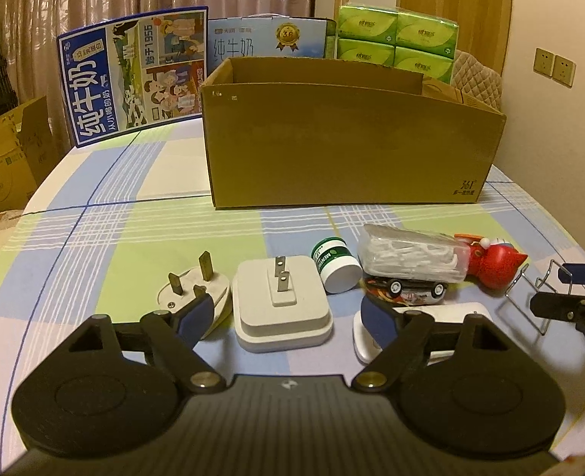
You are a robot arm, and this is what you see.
**Question:** depth of the toy car at (406,290)
Answer in inches. Digits only.
**Answer:** 7.1

**Question:** The white square charger at (283,305) — depth in inches? Digits only.
**Answer:** 6.6

**Question:** camera to the open cardboard box at (349,147) distance pls
Answer in inches. Digits only.
**Answer:** 9.9

**Question:** Which one is less deep in the scene, the red toy at (494,264) or the spot at (170,213)?
**Answer:** red toy at (494,264)

**Question:** From where the camera stands, is the green-labelled jar at (336,264) or the spot at (503,120) closer?
**Answer:** green-labelled jar at (336,264)

**Question:** Which object, the spot at (264,266) or the spot at (358,256), has more distance to the camera?
**Answer:** spot at (358,256)

**Question:** What is the distance between the camera and the spot at (337,74) in inches? Digits only.
**Answer:** 15.2

**Question:** Estimate the distance that separates the open cardboard box at (349,147) and the white square charger at (283,305). Answer in inches. Digits only.
**Answer:** 6.4

